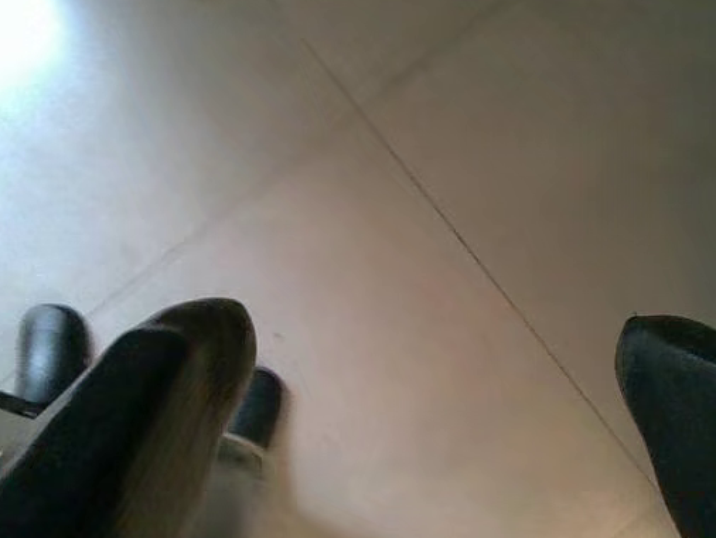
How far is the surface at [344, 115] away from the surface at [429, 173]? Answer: Looks like 0.117m.
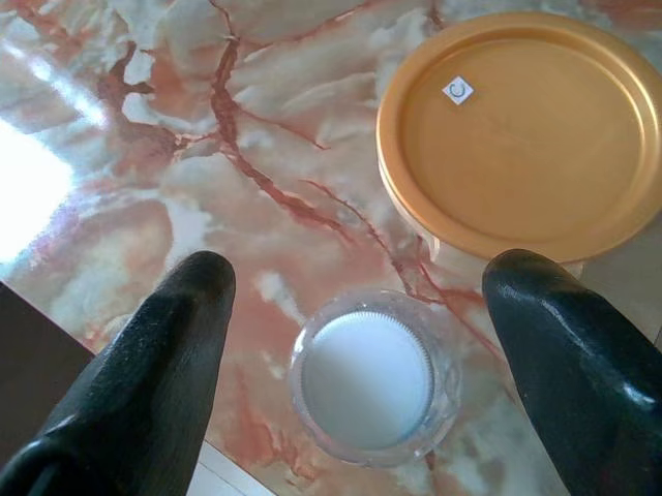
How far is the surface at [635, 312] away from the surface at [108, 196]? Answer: Looks like 0.318m.
